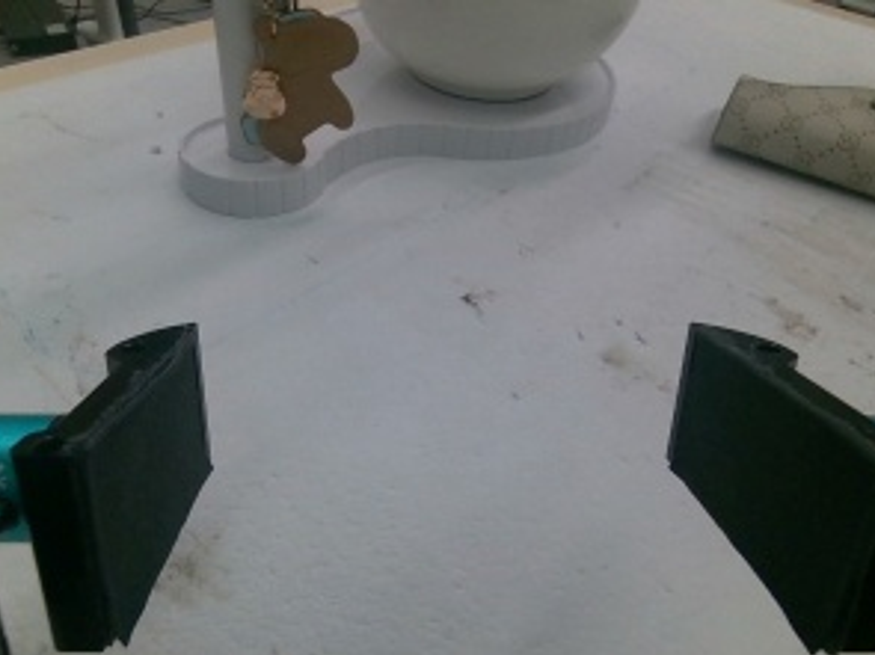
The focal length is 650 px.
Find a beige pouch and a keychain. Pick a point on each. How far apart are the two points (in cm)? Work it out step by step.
Beige pouch: at (843, 134), depth ~ 29.5 cm
Keychain: at (306, 40), depth ~ 22.6 cm
Offset across the image ~ 24.0 cm
Depth offset = 29.5 - 22.6 = 6.9 cm
Straight-line distance = sqrt(offset across the image**2 + depth offset**2) = sqrt(24.0**2 + 6.9**2) = 25.0 cm
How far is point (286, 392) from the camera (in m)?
0.19
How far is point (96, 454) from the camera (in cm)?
7.2
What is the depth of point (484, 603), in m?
0.15
